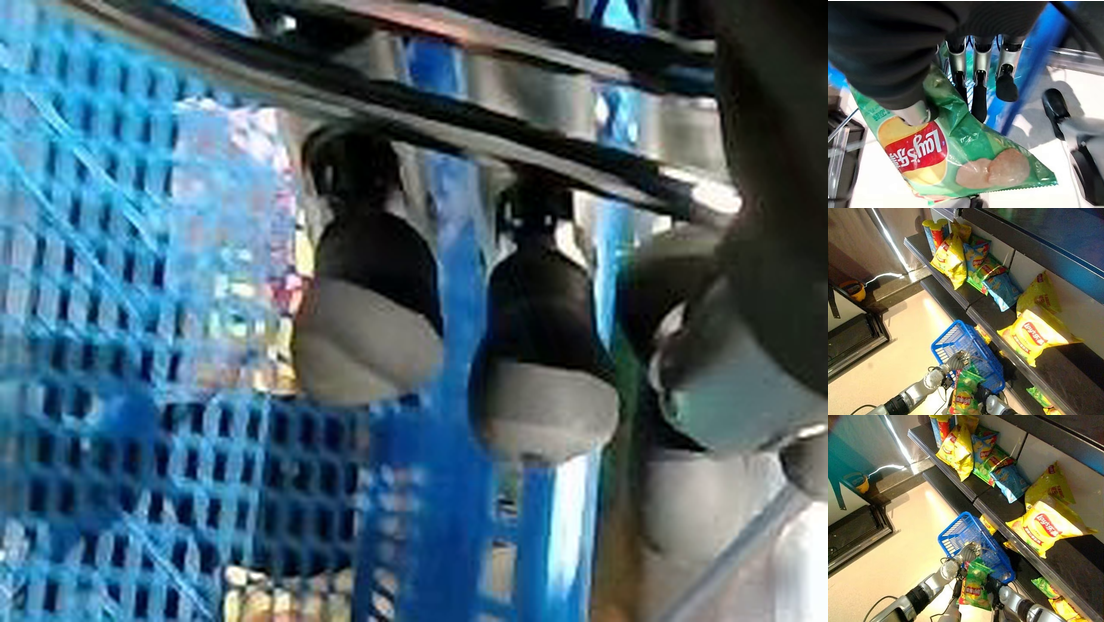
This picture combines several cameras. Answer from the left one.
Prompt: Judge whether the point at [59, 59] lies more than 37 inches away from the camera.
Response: nope

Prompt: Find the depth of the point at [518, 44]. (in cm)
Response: About 10.8 centimeters.

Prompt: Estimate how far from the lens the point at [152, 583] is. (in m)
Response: I'd estimate 0.410 meters.

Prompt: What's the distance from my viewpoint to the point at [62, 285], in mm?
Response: Roughly 424 millimeters.

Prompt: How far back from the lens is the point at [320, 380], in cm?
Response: Maybe 12.5 centimeters.

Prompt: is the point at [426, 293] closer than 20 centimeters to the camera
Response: yep

